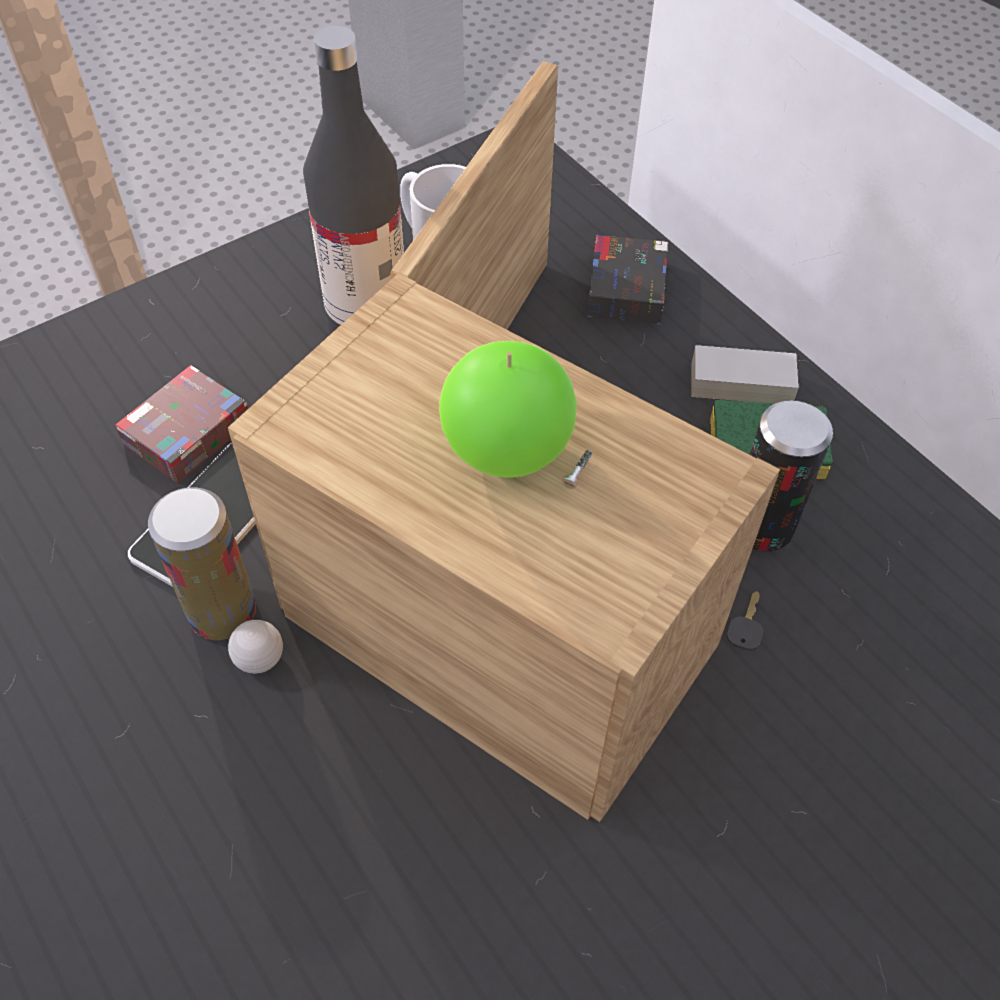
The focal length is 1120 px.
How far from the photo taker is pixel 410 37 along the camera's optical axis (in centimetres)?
243.9

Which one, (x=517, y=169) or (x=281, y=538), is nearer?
(x=281, y=538)

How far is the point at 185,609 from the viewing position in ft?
2.737

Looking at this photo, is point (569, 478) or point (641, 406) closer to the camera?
point (569, 478)

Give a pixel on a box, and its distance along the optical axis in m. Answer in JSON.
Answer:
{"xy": [628, 279], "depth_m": 1.062}

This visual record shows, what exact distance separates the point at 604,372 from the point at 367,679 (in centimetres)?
36.9

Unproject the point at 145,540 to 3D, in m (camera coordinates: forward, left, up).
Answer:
(0.907, 0.287, -0.033)

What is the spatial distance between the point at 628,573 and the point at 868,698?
0.999ft

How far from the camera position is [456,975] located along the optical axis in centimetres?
72.3

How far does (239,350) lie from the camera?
1042mm

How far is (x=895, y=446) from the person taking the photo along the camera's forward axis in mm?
983

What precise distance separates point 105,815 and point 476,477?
1.199ft

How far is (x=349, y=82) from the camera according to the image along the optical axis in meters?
0.832

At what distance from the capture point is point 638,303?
3.441ft

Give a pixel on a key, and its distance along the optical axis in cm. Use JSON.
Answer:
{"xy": [746, 628], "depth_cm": 87.1}

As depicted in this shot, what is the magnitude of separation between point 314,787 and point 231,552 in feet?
0.581

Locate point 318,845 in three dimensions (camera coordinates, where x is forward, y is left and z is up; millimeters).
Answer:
(772, 125, -238)

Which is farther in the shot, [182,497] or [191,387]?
[191,387]

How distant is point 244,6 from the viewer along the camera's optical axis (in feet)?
9.923
